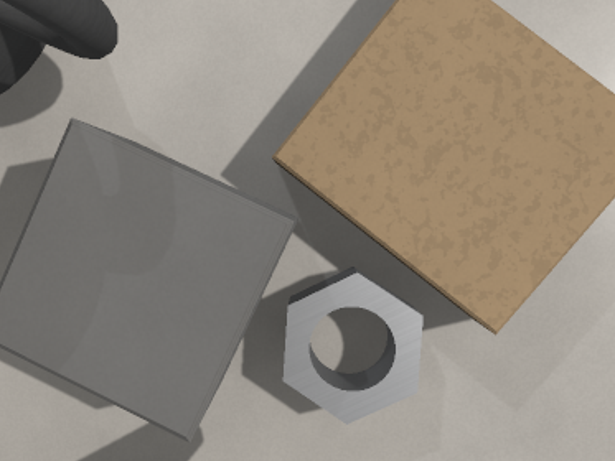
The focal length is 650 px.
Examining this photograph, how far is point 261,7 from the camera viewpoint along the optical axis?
0.564 feet

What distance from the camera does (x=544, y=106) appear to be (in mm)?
151

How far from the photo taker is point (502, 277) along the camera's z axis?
0.15m

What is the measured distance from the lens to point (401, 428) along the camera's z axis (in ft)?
0.58

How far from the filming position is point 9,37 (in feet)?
0.51

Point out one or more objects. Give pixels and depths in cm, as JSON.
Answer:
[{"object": "nut", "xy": [363, 384], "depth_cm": 16.3}, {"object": "box", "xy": [467, 145], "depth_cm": 15.1}, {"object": "cube", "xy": [136, 277], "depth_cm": 12.5}]

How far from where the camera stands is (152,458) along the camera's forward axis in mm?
176
